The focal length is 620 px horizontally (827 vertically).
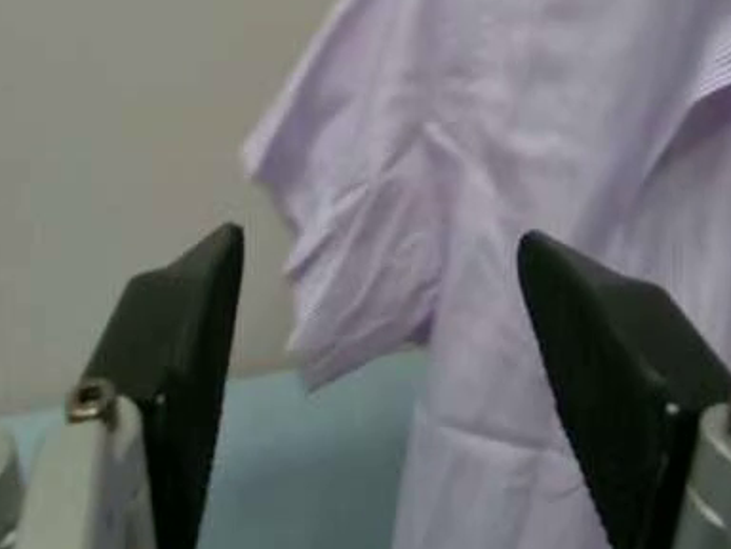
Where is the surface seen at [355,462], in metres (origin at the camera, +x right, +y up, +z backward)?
(-0.013, -0.154, -0.677)

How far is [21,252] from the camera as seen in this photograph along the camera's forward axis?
20.67 inches

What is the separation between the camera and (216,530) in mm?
622

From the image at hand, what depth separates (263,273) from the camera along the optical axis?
63.8cm

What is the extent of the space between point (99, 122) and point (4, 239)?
111 millimetres

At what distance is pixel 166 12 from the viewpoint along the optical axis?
0.545 metres

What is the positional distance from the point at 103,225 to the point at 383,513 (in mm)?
387

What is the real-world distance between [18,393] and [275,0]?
0.365m

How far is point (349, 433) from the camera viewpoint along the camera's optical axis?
680 millimetres

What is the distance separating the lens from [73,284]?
0.550m

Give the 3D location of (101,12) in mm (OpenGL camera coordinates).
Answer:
(-228, 169, -519)

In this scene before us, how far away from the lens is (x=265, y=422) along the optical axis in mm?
644

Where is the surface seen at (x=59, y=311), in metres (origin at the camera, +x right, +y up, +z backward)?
(-0.281, -0.026, -0.549)

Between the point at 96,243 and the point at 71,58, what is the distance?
0.124 metres

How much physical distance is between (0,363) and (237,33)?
1.023ft

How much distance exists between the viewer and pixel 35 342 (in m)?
0.543

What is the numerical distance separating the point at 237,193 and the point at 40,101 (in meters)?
0.185

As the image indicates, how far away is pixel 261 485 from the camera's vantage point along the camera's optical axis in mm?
631
